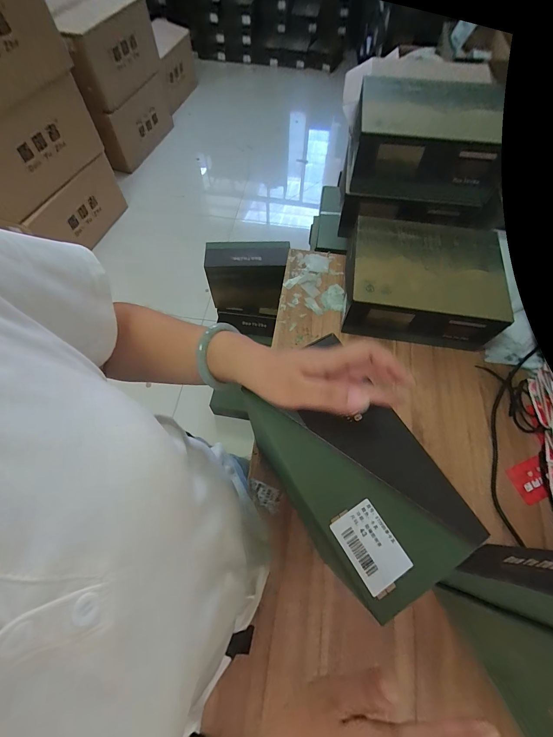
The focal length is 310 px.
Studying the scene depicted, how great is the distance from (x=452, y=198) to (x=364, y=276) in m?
0.322

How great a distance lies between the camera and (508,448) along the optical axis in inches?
25.46

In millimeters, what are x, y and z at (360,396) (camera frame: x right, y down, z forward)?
(64, 22, 236)

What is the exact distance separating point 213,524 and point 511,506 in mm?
613

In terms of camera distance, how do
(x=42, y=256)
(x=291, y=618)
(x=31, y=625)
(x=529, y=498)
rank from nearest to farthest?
(x=31, y=625)
(x=42, y=256)
(x=291, y=618)
(x=529, y=498)

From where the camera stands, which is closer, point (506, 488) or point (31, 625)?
point (31, 625)

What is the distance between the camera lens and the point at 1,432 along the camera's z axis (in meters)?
0.146

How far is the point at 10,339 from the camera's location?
0.587 feet

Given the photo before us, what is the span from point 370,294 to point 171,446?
0.547 meters

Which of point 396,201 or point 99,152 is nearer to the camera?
point 396,201

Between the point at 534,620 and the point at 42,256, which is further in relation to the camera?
the point at 534,620

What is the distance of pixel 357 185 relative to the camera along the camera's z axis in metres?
0.752

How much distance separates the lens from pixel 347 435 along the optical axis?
32.9cm

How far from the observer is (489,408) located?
0.680 metres

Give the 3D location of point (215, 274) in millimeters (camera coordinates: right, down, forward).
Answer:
(-237, -360, 1190)

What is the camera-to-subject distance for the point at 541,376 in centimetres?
67.6

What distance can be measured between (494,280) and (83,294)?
29.19 inches

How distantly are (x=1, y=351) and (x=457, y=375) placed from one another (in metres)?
0.781

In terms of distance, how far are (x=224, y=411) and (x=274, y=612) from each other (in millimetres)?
883

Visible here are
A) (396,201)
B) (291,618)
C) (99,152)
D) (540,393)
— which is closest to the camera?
(291,618)

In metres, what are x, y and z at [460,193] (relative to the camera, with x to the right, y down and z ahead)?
(0.432, -0.411, 0.725)

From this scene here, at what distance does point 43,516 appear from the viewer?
0.476 ft

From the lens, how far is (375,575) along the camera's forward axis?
0.271 metres
